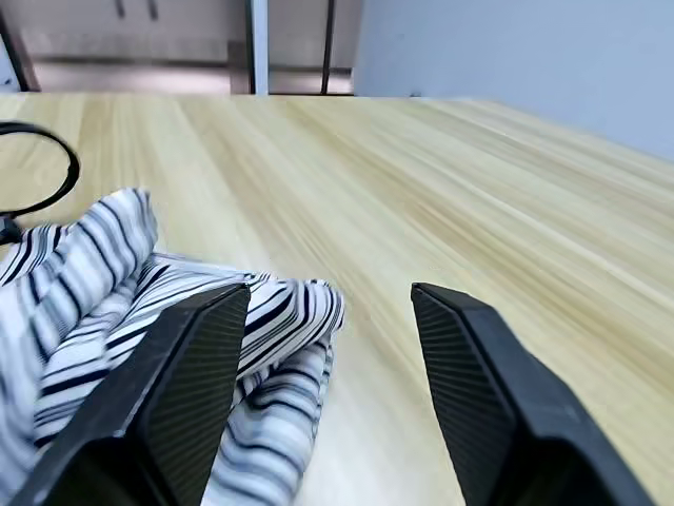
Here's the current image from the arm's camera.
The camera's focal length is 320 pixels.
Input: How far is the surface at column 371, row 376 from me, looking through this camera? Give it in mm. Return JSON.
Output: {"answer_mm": 175}
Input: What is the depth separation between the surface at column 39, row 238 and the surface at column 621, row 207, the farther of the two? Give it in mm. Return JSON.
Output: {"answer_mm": 210}
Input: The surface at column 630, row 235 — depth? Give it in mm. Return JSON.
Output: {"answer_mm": 347}
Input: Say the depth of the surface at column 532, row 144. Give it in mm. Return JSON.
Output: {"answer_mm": 575}
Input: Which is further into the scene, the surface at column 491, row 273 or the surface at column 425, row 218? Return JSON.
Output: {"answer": "surface at column 425, row 218"}
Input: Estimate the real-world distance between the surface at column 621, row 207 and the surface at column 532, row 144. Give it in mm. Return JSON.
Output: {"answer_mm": 225}
